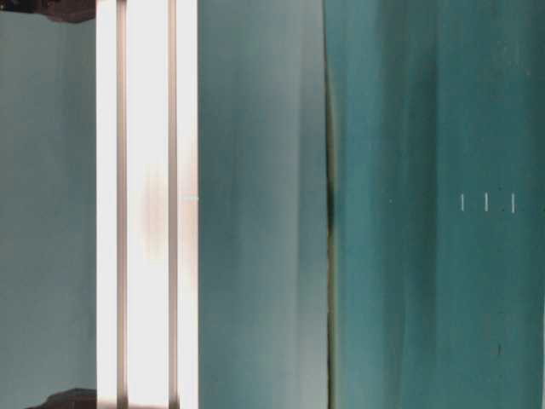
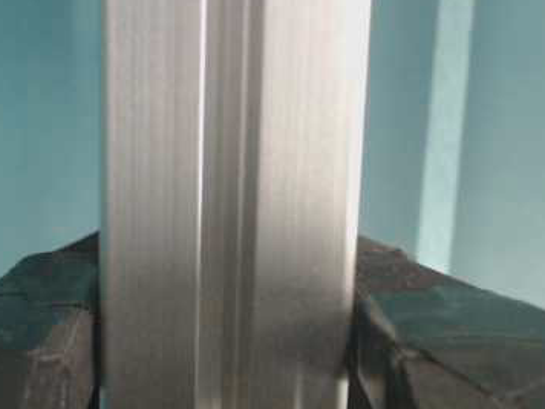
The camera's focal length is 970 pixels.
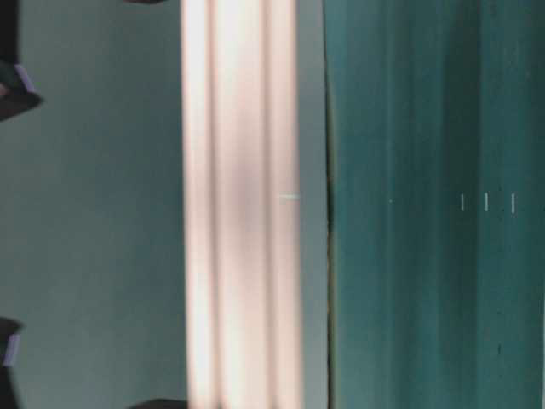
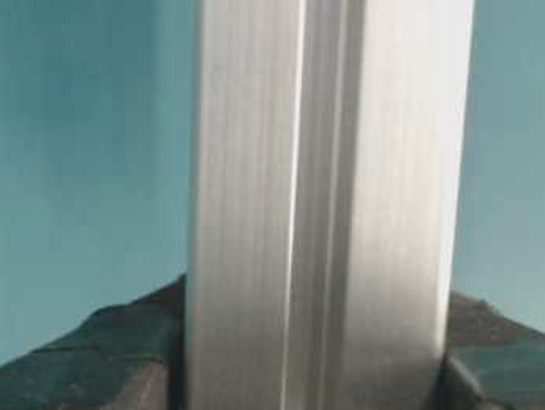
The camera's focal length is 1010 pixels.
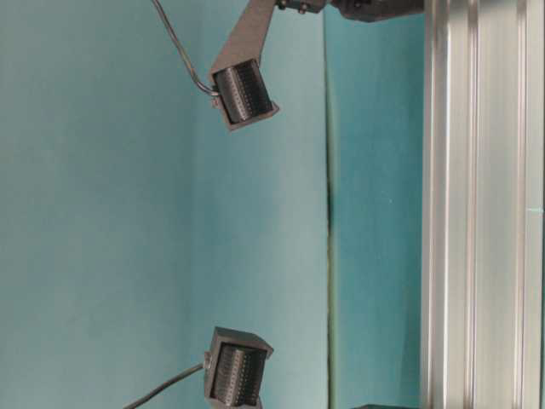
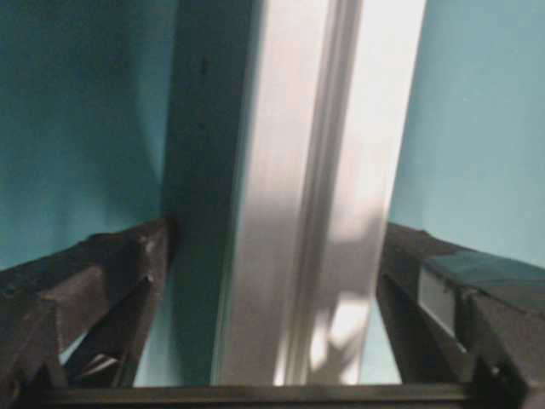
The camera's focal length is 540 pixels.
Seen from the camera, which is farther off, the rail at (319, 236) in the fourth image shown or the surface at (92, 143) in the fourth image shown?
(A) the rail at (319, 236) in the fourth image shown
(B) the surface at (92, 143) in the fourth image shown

(B) the surface at (92, 143) in the fourth image shown

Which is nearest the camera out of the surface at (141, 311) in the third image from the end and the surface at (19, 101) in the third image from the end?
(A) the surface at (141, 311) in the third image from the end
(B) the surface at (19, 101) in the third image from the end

(A) the surface at (141, 311) in the third image from the end

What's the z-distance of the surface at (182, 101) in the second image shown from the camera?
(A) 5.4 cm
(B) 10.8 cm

(B) 10.8 cm

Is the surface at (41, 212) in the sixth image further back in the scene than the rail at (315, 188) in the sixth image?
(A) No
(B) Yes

(B) Yes

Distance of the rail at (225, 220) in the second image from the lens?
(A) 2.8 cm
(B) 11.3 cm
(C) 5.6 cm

(B) 11.3 cm

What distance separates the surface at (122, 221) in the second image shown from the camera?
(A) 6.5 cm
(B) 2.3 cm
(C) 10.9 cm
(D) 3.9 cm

(C) 10.9 cm

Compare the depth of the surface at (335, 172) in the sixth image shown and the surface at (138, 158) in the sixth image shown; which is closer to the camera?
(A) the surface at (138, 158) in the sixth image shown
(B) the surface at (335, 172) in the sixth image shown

(B) the surface at (335, 172) in the sixth image shown

